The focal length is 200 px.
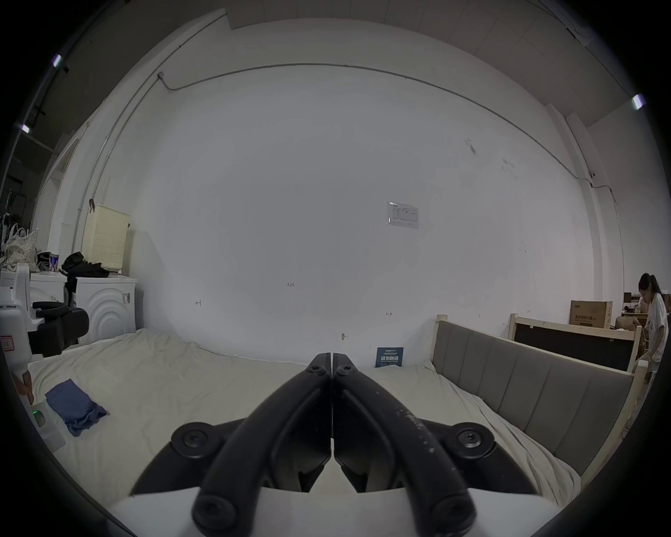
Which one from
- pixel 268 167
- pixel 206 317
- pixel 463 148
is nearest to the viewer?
pixel 206 317

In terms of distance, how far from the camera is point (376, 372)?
101.6 centimetres

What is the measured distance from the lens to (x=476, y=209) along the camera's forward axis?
1.270 metres

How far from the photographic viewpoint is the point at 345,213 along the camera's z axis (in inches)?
47.68

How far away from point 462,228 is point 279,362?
5.044 feet

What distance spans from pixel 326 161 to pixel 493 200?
56.42 inches

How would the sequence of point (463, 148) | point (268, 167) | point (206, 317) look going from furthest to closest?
point (463, 148), point (268, 167), point (206, 317)

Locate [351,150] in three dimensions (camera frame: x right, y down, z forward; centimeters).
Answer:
(10.8, -83.4, 124.2)

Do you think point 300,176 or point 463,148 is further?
point 463,148

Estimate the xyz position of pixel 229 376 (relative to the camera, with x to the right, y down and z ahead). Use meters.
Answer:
(-0.497, 0.502, 0.760)

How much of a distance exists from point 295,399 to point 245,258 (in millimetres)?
1230

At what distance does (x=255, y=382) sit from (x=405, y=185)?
146.4cm

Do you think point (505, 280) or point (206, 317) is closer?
point (206, 317)

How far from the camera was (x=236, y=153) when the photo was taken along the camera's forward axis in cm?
120.3

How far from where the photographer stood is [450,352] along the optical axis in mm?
894

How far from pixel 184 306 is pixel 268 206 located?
0.913 metres

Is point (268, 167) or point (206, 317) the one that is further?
point (268, 167)

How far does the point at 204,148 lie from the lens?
1.195 meters

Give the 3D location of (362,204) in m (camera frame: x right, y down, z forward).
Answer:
(0.172, -0.414, 1.221)

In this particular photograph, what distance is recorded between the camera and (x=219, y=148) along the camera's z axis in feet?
3.937

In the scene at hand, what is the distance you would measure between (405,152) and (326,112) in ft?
2.306

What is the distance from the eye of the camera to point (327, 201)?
1.209 metres

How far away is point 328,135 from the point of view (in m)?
1.242
